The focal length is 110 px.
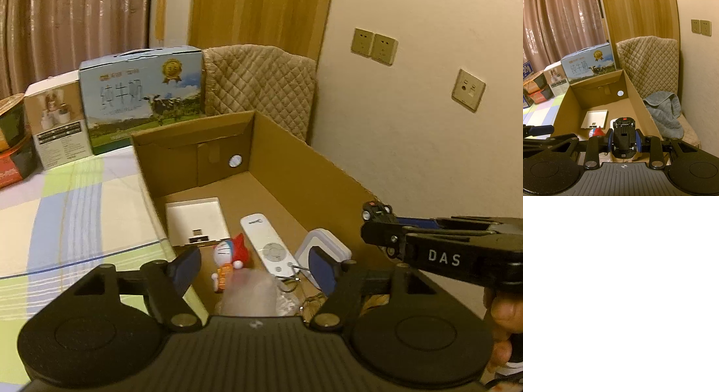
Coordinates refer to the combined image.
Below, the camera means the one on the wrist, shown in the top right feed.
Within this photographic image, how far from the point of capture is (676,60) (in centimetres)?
68.7

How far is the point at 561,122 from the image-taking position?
0.270m

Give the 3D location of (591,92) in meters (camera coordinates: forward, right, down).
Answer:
(0.425, -0.112, -0.023)

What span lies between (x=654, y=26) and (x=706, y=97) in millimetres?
566

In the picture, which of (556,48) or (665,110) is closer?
(665,110)

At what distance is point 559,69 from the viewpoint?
543mm

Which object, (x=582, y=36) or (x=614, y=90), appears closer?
(x=614, y=90)

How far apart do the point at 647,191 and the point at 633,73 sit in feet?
2.322

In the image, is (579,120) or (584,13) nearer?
(579,120)

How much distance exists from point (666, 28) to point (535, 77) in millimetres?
874

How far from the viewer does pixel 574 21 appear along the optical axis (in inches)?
45.25

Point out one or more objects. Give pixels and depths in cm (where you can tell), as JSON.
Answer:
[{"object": "black toy car", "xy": [624, 136], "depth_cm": 12.7}, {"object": "cardboard box", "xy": [634, 103]}]

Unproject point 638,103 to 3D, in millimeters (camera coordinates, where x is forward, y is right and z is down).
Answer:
(286, 44, 14)

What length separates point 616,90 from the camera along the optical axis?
44.4 cm

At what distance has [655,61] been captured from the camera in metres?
0.694

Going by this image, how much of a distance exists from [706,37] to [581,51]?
70.1cm

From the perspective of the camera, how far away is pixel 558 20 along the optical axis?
110.9 centimetres

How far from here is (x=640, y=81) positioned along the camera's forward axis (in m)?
0.741
